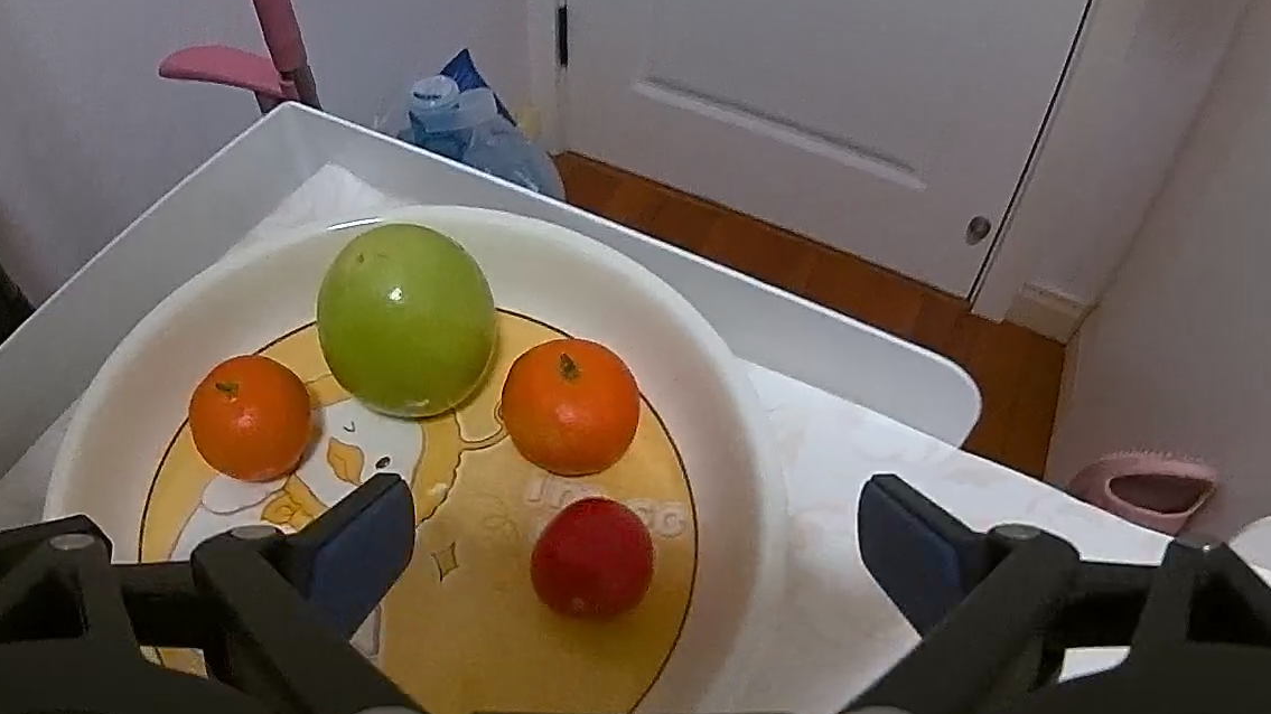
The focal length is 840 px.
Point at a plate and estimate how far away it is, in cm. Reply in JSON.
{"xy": [731, 386], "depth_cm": 22.8}
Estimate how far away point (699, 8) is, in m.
1.188
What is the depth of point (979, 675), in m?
0.064
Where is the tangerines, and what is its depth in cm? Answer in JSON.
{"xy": [250, 416], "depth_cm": 21.3}
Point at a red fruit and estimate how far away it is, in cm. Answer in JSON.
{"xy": [591, 556], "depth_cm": 19.6}
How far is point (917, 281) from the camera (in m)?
1.345
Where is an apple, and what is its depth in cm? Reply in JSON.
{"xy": [407, 319], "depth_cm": 21.9}
